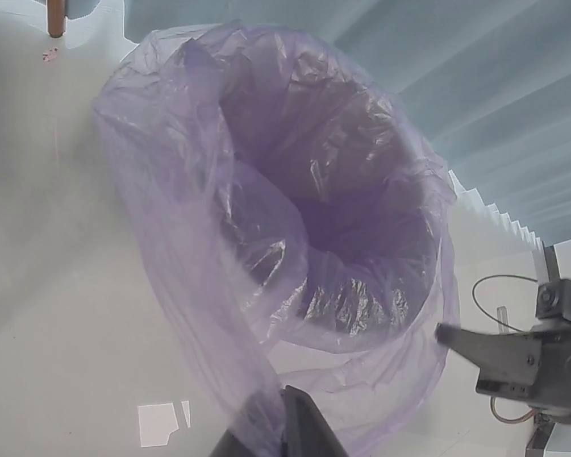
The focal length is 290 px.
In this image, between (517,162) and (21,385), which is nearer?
(21,385)

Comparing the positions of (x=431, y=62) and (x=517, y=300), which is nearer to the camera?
(x=431, y=62)

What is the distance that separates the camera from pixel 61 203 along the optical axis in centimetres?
29.1

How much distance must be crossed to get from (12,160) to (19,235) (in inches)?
3.78

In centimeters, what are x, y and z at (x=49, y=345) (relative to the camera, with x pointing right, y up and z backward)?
(-24.8, -12.2, -24.3)

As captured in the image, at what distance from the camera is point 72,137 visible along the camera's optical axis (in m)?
0.315

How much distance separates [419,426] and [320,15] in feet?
2.503

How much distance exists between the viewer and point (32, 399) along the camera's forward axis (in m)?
0.212

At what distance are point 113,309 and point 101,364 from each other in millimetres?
63

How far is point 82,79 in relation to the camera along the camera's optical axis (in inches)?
13.29

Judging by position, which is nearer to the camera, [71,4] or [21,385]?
[21,385]

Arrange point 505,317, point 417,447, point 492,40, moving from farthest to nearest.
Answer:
point 505,317 → point 417,447 → point 492,40

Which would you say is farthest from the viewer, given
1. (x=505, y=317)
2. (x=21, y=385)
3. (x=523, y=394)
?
(x=505, y=317)

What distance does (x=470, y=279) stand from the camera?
82.8 centimetres

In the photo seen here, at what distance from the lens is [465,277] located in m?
0.808

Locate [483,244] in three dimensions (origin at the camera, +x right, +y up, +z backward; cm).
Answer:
(72.1, -5.3, -96.3)

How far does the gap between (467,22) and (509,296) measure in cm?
114.0

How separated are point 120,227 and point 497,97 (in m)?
0.665

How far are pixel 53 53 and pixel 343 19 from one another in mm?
423

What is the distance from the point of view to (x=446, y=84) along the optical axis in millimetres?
513

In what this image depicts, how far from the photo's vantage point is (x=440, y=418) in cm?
57.1

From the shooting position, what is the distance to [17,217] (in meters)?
0.258

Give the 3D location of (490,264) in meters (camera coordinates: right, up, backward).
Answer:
(0.760, -0.126, -0.963)
